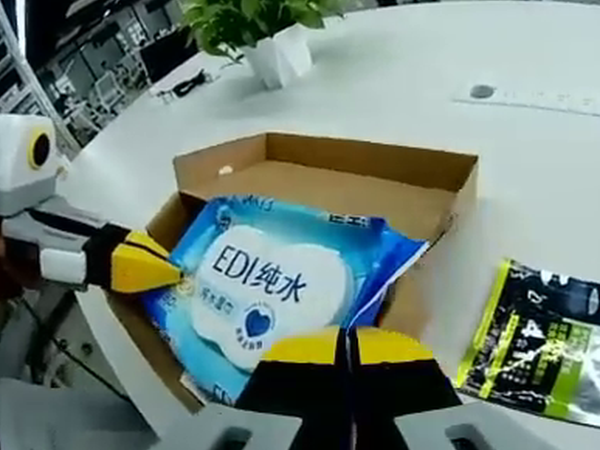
- nearer item, the surface at <137, 380> vs the surface at <386, 38>: the surface at <137, 380>
- the surface at <417, 123> distance from viewpoint: 421 millimetres
- depth at the surface at <465, 343>: 222 millimetres
- Euclidean the surface at <247, 140>–the surface at <386, 38>: 513 millimetres
- proximity winner the surface at <442, 115> vs the surface at <219, 300>: the surface at <219, 300>
- estimated 3D distance, the surface at <417, 123> to the surface at <465, 343>: 313 millimetres
- distance from camera to the surface at <247, 140>: 439 millimetres
- Distance (the surface at <137, 380>, the surface at <442, 115>): 535 millimetres
